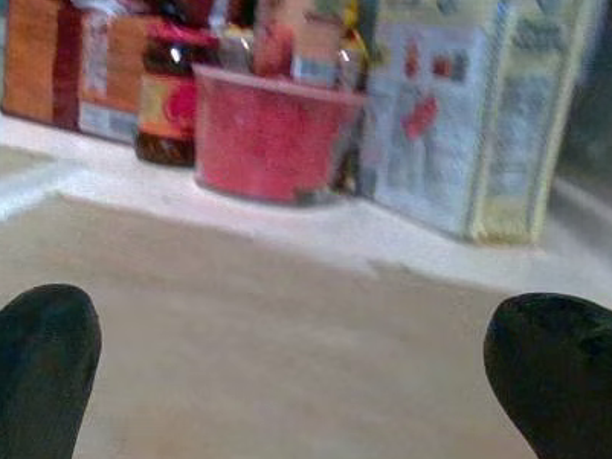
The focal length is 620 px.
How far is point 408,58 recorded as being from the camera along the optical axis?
1.493ft

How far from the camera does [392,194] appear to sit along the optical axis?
0.48 m

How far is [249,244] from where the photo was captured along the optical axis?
1.070ft

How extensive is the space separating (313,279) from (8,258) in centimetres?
13.5

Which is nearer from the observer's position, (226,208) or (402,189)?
(226,208)

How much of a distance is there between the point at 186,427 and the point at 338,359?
0.07m

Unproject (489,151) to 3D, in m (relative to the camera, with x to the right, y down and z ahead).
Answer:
(0.119, -0.051, 0.417)

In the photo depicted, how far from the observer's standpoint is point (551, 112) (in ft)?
1.40

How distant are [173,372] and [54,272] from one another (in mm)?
88

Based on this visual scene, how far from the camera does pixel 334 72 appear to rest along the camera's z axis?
1.379 feet

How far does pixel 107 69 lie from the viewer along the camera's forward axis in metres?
0.54

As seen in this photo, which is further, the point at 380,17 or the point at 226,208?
the point at 380,17

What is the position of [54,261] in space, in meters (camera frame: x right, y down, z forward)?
(-0.107, 0.013, 0.250)

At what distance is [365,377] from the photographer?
0.20 m

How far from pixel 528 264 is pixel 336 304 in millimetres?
187

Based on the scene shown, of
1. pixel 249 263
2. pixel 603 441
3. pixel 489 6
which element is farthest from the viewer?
pixel 489 6

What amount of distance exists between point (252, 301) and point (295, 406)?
0.252ft

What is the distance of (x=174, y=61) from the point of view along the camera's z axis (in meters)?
0.48

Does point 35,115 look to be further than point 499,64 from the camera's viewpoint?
Yes

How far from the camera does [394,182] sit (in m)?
0.48

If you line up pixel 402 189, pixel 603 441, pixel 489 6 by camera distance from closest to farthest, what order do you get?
pixel 603 441, pixel 489 6, pixel 402 189

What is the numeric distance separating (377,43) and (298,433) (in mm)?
380

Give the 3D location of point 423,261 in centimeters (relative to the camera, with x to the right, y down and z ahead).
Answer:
(6.7, 1.9, 36.1)
